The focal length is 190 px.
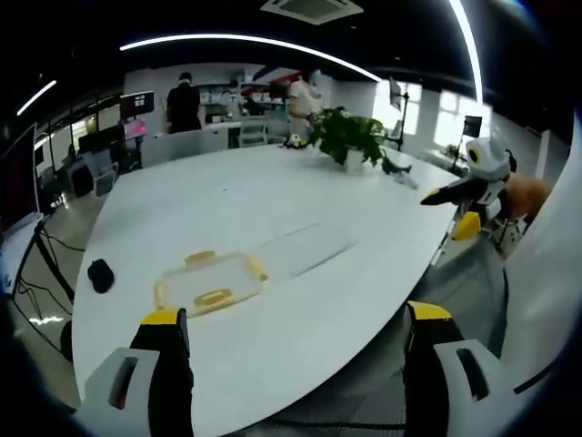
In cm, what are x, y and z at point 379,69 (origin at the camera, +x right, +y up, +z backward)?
(236.3, 420.5, -382.4)

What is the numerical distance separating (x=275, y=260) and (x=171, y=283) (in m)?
0.206

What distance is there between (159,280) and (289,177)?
59.4 centimetres

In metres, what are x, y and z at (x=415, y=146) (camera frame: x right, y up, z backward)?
(3.394, 2.076, -4.441)

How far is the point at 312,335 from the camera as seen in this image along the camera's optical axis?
0.789 ft

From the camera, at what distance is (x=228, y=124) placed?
2.645m

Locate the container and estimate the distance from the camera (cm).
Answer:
(210,280), 30.5 cm

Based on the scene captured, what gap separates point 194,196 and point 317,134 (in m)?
0.588

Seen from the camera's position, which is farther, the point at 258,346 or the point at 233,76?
the point at 233,76

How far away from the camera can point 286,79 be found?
15.190ft

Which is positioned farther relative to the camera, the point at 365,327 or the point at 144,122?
the point at 144,122

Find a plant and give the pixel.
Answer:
(347, 137)

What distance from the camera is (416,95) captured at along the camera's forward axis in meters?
3.863

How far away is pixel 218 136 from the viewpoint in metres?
2.541

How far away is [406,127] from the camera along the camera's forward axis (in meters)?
4.465

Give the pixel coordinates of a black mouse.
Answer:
(101, 274)

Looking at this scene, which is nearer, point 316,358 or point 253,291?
point 316,358

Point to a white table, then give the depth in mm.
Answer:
[273, 209], 526 mm

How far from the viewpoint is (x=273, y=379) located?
180 mm

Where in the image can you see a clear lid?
(305, 248)

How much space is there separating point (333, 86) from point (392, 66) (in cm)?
240.8

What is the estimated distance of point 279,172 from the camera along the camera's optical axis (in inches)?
30.83
